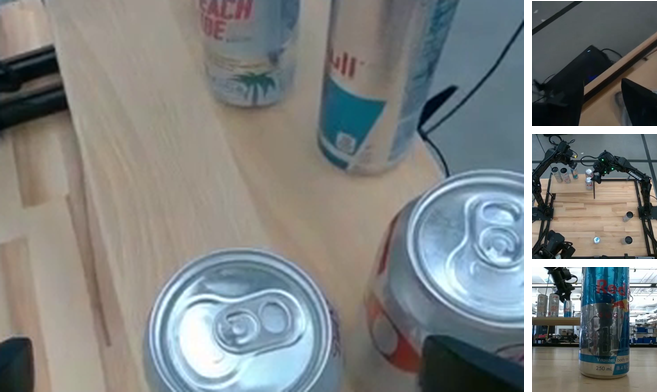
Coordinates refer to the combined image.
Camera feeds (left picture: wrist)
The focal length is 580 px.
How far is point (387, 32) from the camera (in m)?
0.231
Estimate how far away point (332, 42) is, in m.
0.255
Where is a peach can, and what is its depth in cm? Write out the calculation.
Pixel: (247, 15)
Edges: (200, 20), (298, 20)
Span in pixels = 298 − 200 = 98 px
Physical span ≈ 5.3 cm
Distance from the camera = focal length × physical span / span in pixels = 580 × 5.3 / 98 = 31.4 cm
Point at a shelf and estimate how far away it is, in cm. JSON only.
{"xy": [149, 202], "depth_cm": 34.5}
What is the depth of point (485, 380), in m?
0.086
